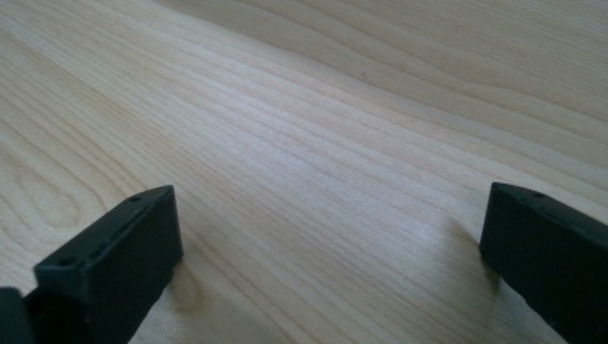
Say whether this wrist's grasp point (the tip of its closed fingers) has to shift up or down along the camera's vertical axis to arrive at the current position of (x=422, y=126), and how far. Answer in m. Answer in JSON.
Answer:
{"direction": "up", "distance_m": 0.024}

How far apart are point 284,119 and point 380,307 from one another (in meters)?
0.07

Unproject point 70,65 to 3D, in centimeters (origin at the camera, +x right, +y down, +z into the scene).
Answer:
(-10.2, -4.7, 13.6)

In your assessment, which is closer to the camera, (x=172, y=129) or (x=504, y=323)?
(x=504, y=323)

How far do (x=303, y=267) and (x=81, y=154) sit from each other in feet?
0.31

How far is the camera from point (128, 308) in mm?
64

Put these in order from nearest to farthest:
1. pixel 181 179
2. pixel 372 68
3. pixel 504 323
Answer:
pixel 504 323, pixel 181 179, pixel 372 68

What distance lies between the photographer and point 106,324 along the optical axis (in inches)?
2.29

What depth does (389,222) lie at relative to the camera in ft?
0.34

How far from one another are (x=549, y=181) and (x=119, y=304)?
0.448ft

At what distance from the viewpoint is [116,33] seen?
0.14 metres

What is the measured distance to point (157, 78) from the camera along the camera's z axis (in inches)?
5.22

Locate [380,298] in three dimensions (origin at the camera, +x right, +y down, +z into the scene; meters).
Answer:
(0.023, 0.038, 0.094)

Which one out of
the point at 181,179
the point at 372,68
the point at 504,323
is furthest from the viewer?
the point at 372,68

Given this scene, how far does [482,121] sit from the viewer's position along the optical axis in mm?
123

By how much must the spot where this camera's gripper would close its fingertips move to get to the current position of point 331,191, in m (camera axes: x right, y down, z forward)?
(0.001, 0.000, -0.003)

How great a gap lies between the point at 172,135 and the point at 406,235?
0.305 feet

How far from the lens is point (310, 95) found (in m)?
0.13

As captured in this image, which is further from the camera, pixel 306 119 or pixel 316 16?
pixel 316 16

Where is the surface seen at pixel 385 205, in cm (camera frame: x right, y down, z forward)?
(2.8, 1.2, 10.7)

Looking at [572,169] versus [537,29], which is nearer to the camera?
[572,169]

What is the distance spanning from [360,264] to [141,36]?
139mm

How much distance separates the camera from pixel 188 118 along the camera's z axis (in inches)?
4.86

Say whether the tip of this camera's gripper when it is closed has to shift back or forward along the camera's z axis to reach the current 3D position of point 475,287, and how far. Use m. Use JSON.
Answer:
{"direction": "back", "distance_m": 0.017}

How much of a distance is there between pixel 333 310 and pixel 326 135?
6.1cm

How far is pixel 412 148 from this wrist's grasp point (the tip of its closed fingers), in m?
0.04

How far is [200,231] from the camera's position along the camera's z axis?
10.3 cm
